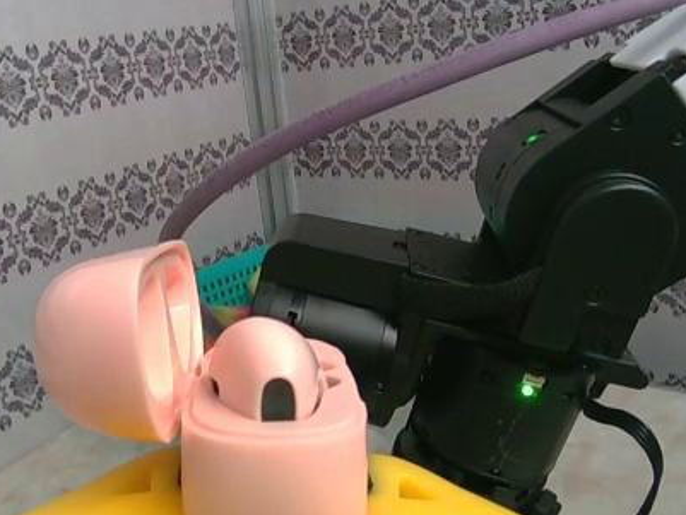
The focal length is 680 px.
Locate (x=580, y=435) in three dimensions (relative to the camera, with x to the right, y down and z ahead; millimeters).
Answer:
(198, 149, 589)

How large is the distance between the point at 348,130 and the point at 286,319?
0.619 meters

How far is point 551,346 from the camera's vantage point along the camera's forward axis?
21.6 cm

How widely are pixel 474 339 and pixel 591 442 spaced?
1.317 ft

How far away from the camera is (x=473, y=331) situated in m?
0.233

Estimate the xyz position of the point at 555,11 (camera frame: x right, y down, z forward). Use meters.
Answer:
(0.202, -0.236, 0.664)

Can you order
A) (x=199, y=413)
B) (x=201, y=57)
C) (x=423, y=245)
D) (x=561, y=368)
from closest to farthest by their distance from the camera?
(x=199, y=413) → (x=561, y=368) → (x=423, y=245) → (x=201, y=57)

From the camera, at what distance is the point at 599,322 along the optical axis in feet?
0.697

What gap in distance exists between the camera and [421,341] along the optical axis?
236mm

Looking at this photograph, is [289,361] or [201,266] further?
[201,266]

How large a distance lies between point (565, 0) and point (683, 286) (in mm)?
298

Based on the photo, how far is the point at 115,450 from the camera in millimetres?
613

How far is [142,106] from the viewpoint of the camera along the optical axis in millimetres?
706

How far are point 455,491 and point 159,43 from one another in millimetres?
722

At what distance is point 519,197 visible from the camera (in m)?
0.210

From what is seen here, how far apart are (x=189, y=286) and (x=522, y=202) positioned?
0.456 feet

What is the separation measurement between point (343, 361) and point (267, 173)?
2.636ft

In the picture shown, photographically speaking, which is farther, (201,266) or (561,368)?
(201,266)

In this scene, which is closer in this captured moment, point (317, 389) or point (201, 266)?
point (317, 389)

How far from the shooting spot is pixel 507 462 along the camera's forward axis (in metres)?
0.244

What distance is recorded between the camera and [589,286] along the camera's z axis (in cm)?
20.6

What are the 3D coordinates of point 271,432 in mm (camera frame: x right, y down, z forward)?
(-7, 17, 65)

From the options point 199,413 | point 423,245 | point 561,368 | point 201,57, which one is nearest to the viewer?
point 199,413
